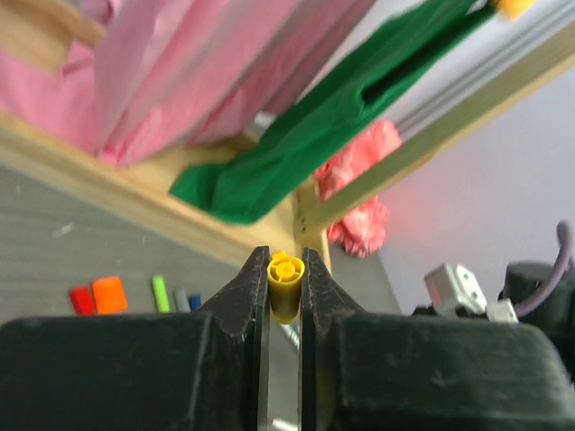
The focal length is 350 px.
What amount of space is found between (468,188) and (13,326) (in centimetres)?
87.4

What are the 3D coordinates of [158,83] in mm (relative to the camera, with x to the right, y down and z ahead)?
(-122, -125, 333)

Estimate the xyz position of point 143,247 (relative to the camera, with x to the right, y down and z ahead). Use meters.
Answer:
(-0.166, 0.037, 0.404)

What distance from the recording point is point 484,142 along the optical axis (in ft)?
2.58

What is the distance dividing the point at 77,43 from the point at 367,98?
390 millimetres

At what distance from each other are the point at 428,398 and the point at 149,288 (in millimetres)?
394

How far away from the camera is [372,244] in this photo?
2.508 ft

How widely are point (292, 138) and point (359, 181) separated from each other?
21.5 centimetres

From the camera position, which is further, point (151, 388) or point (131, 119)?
point (131, 119)

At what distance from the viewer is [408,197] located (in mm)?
885

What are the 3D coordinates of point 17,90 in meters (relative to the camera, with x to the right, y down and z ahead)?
(-0.276, -0.128, 0.358)

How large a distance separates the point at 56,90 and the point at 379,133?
542 millimetres

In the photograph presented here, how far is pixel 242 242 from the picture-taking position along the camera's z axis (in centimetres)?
45.0

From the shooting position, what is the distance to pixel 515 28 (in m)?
0.75

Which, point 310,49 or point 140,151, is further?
point 310,49

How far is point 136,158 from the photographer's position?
426 millimetres

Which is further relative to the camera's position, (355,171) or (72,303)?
(355,171)

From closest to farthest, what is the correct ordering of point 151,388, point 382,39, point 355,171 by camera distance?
point 151,388 → point 382,39 → point 355,171

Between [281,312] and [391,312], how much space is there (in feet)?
2.29

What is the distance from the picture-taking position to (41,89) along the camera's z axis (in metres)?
0.37

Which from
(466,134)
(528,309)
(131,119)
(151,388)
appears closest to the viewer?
(151,388)

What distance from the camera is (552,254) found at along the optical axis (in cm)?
66.1

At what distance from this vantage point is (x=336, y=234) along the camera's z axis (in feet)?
2.22
